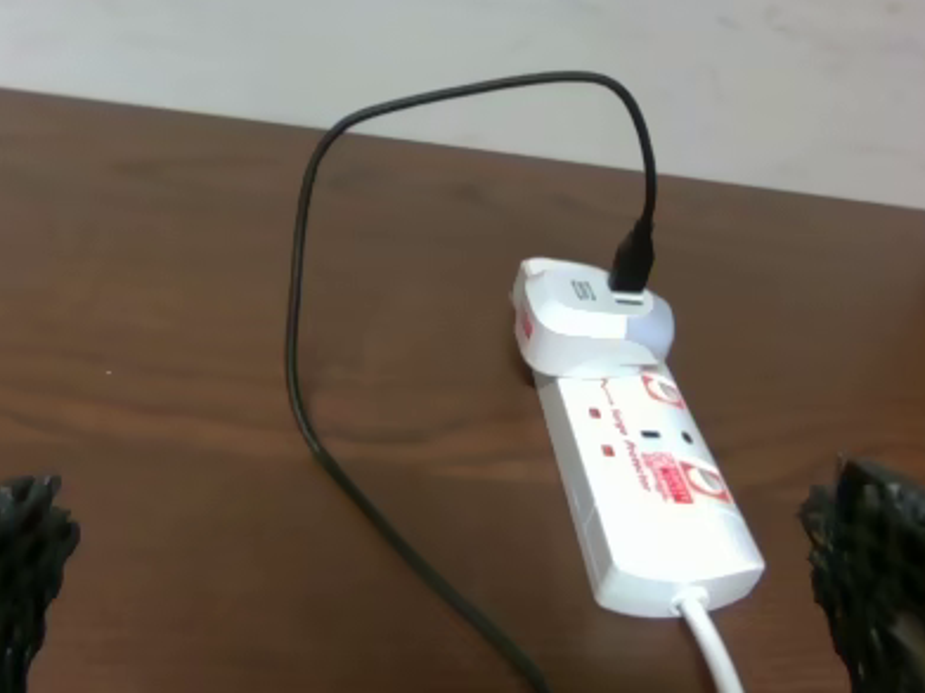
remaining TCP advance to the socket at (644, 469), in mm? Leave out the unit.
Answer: 168
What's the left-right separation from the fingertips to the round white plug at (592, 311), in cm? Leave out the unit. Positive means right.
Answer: 7.3
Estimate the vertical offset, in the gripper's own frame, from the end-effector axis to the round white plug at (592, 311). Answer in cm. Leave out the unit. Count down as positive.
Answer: 9.0
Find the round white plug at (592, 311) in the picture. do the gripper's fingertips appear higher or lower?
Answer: Lower.
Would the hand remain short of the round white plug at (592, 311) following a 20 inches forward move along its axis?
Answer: No.
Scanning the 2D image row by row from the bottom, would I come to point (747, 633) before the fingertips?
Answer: Yes.
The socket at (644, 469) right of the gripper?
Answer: Yes.
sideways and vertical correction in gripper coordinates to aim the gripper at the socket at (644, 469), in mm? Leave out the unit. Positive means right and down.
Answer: (86, 127)
